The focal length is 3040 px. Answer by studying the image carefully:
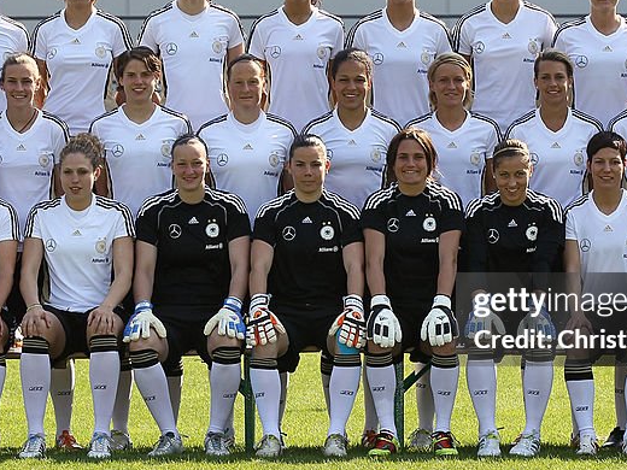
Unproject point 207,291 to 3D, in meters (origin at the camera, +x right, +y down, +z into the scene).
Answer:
(-0.53, 0.28, 15.26)

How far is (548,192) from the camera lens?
1613 centimetres

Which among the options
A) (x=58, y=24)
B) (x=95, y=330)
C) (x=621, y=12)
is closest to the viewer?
(x=95, y=330)

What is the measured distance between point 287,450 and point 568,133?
235 cm

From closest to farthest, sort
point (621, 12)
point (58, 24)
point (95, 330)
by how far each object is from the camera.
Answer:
point (95, 330)
point (58, 24)
point (621, 12)

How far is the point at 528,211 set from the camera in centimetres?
1517

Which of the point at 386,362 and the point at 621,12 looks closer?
the point at 386,362

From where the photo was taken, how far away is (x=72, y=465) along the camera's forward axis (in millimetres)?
13919

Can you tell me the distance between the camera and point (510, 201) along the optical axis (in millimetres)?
15164

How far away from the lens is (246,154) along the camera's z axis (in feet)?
52.4

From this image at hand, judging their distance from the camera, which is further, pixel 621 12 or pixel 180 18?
pixel 621 12

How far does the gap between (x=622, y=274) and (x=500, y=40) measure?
2.40 meters

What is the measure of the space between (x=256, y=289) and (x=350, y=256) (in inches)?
19.6

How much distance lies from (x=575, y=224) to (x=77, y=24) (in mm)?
3498

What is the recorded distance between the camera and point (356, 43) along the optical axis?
1736 centimetres

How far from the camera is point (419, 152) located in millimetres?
15063

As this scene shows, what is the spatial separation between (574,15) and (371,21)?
111 ft

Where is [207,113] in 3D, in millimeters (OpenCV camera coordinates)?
(-602, -691, 17311)

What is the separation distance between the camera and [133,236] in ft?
50.1

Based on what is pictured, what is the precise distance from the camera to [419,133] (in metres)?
15.1

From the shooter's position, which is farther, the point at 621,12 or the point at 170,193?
the point at 621,12

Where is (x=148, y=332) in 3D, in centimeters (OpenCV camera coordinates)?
(-79, 47, 1464)

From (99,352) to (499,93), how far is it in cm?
352
